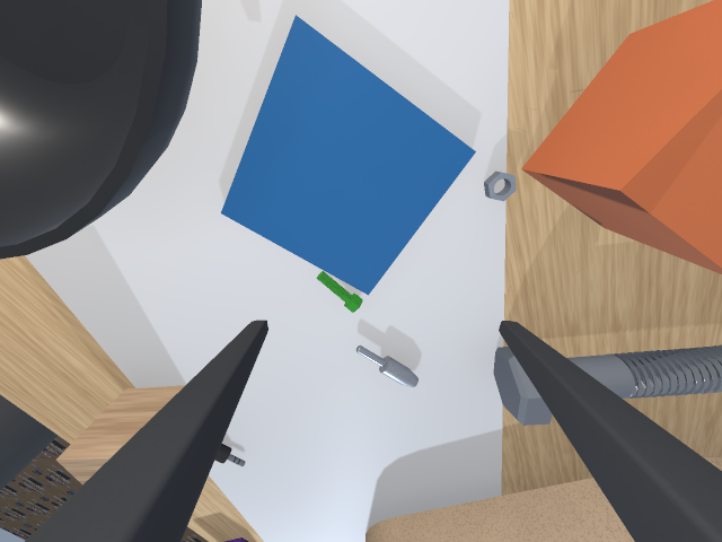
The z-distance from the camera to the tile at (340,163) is 0.100 m.
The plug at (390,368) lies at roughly 0.140 m from the camera.
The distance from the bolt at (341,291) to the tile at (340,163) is 0.055 m.
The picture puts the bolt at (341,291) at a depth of 0.124 m.
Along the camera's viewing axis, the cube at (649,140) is 0.061 m out.
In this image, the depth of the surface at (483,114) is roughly 0.095 m.
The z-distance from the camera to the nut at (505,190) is 0.104 m.
